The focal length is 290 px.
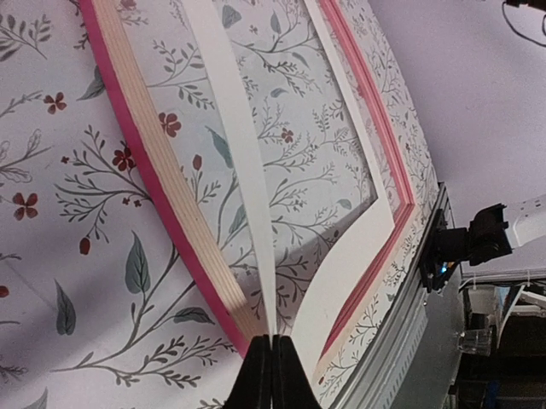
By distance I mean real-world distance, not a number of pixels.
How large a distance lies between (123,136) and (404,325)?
402 millimetres

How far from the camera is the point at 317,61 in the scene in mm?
290

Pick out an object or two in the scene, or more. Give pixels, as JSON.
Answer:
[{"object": "white mat board", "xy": [229, 128]}]

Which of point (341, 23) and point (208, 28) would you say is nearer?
point (208, 28)

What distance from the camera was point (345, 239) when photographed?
271 mm

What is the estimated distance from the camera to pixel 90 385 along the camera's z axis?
0.10 meters

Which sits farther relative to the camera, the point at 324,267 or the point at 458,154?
the point at 458,154

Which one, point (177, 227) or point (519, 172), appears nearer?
point (177, 227)

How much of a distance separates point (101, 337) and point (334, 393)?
220 mm

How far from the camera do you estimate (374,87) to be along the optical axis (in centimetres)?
34.7

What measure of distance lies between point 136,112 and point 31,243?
8.2 centimetres

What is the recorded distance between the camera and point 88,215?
0.407ft

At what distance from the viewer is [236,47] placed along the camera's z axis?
20.9 cm

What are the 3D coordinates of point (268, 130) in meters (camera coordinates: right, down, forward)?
(-0.002, -0.054, 0.220)

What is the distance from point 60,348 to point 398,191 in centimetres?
40.5

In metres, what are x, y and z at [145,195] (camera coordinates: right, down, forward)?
(-0.067, -0.003, 0.147)

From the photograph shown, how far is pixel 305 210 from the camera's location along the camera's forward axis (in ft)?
0.78

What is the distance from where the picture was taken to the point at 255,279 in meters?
0.19
